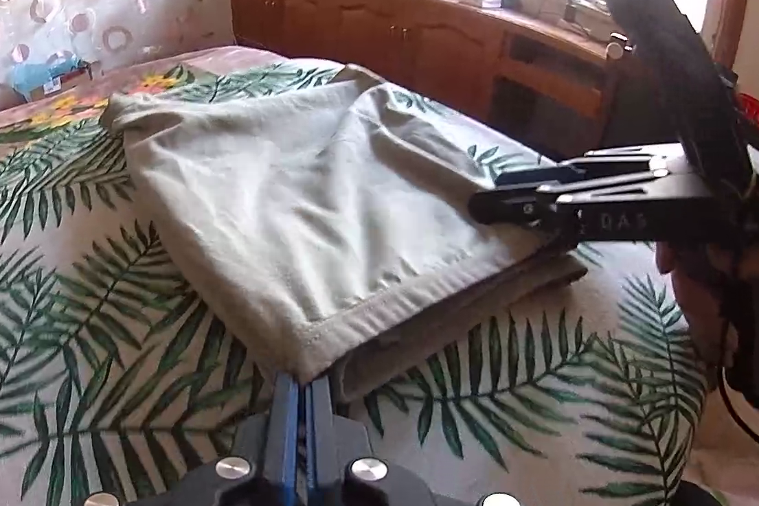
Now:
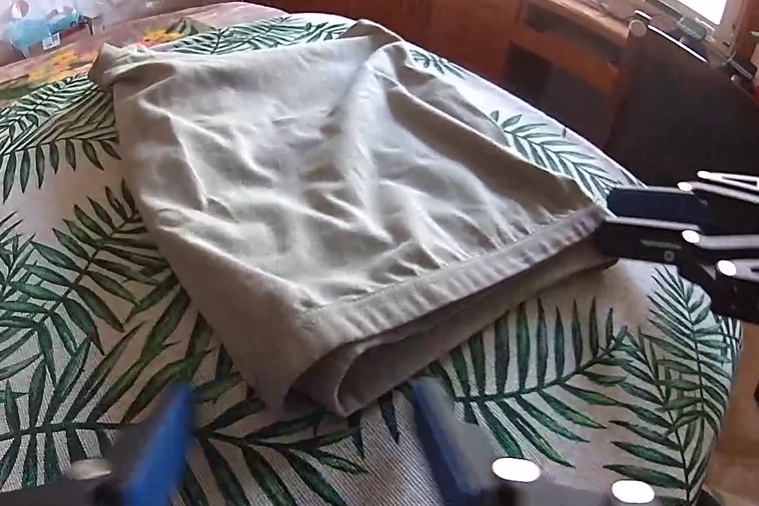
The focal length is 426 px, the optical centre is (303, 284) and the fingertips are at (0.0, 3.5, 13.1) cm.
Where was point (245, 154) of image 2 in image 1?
[246, 191]
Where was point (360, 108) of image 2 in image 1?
[347, 150]
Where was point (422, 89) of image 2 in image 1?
[403, 129]
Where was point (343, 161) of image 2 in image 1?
[333, 196]
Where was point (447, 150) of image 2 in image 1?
[425, 182]
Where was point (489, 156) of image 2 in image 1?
[464, 187]
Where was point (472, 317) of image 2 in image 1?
[448, 329]
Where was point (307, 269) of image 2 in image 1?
[304, 286]
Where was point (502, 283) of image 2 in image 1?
[476, 288]
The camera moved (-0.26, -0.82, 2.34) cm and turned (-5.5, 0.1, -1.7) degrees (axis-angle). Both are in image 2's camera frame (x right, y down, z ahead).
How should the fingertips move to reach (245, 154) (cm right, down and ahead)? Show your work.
Match in image 1: (246, 191)
Lens distortion: small
Without the rotation = (246, 191) rotated by (5.5, -0.1, 1.7) degrees = (247, 145)
Disparity in y = 145 − 154 = -9 px, too small to triangulate
Depth ≈ 18.3 cm
Right of the camera ≈ -2.6 cm
Down from the camera ≈ -5.8 cm
Offset = (right, down, depth) − fingertips = (-2.6, -5.8, 18.3) − (0.0, 3.5, 13.1) = (-2.6, -9.3, 5.2) cm
Would closing now pinch that exact spot? no
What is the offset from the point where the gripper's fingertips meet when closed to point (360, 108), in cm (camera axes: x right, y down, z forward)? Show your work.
Match in image 1: (347, 150)
Lens distortion: small
Without the rotation = (347, 150) rotated by (5.5, -0.1, 1.7) degrees = (353, 105)
Disparity in x = 353 − 360 = -7 px, too small to triangulate
Depth ≈ 21.4 cm
Right of the camera ≈ 3.1 cm
Down from the camera ≈ -9.5 cm
Offset = (right, down, depth) − fingertips = (3.1, -9.5, 21.4) − (0.0, 3.5, 13.1) = (3.1, -13.0, 8.3) cm
Would closing now pinch that exact spot? no
